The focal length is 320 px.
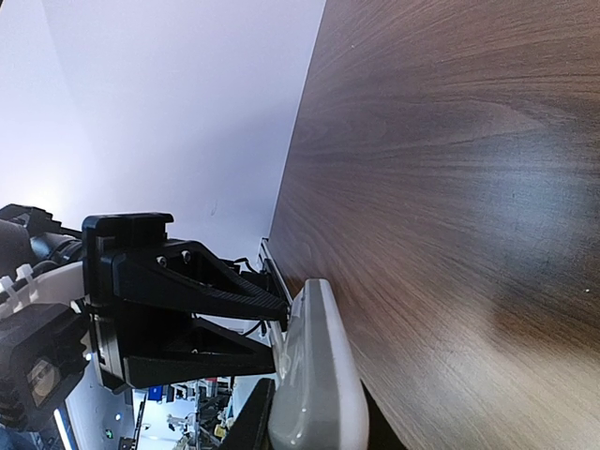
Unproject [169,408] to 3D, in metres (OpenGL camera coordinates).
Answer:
(-1.740, -2.383, -3.364)

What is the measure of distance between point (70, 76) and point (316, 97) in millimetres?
622

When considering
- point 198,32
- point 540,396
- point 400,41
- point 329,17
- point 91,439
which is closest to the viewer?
point 540,396

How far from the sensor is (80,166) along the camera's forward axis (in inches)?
25.56

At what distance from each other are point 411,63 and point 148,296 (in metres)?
0.295

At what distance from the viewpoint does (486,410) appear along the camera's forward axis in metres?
0.135

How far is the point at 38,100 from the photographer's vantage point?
0.576 meters

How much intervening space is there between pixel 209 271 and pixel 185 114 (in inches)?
25.18

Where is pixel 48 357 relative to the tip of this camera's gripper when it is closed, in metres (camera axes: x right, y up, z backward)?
(-0.095, 0.005, 0.010)

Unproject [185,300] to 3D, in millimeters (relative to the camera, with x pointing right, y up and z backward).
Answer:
(-52, -34, -129)

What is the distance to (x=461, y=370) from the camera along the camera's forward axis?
162mm

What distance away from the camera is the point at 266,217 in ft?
2.625

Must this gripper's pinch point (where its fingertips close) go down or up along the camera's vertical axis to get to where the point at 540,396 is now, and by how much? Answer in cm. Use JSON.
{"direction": "down", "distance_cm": 2.8}

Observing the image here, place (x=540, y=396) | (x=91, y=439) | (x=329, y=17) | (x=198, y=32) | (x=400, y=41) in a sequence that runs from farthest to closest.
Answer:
(x=91, y=439) → (x=198, y=32) → (x=329, y=17) → (x=400, y=41) → (x=540, y=396)

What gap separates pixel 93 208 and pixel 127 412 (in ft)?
14.660

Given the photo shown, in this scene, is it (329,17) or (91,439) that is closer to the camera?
(329,17)

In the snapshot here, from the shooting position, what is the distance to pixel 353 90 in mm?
400

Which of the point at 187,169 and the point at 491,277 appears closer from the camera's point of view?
the point at 491,277

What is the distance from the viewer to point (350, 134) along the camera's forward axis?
0.393m

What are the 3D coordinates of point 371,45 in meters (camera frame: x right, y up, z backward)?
(0.088, 0.232, -0.366)

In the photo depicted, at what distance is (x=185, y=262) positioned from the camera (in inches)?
6.40

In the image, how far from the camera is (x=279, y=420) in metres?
0.061

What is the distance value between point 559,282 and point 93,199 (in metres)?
0.865

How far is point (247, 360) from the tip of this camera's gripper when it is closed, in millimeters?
57

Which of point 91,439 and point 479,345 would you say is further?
point 91,439

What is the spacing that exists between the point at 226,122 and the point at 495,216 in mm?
675

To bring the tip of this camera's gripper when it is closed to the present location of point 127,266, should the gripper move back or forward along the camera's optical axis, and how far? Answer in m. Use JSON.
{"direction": "forward", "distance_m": 0.034}
